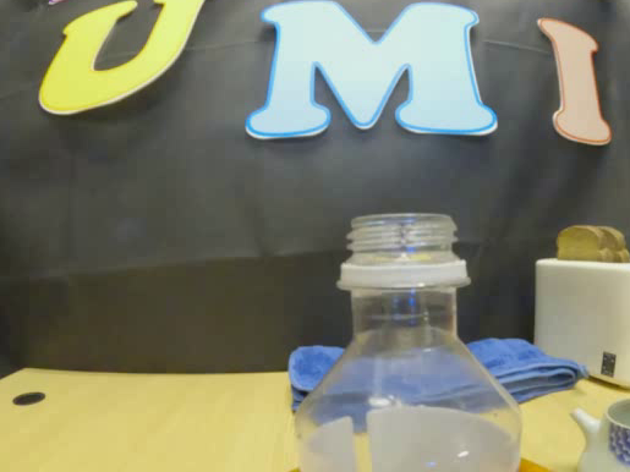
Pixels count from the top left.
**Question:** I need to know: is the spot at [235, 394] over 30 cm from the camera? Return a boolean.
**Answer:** true

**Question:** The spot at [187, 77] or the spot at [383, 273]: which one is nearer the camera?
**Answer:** the spot at [383, 273]

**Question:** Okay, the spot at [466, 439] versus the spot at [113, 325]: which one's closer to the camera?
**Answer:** the spot at [466, 439]

